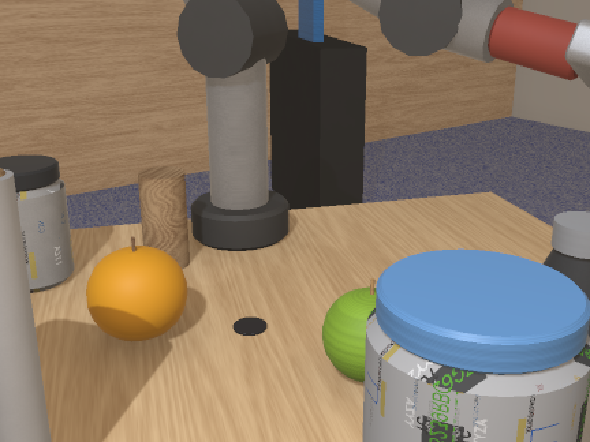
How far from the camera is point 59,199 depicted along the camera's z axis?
55.2 centimetres

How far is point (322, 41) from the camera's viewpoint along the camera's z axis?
2419 millimetres

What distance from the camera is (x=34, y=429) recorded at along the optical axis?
320 millimetres

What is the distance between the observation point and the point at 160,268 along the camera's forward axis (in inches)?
18.39

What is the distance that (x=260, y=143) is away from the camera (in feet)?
2.078

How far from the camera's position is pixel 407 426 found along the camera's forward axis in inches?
10.01

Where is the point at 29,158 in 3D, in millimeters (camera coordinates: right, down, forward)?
(-218, -51, 564)

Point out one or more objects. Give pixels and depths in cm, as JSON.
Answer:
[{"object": "cylinder", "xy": [164, 212], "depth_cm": 57.7}, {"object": "jar", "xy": [471, 429], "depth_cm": 24.1}]

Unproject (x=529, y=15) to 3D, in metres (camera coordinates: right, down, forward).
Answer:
(0.192, -0.169, 0.557)

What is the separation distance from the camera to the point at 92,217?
111.04 inches

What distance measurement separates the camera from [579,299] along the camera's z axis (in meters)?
0.258
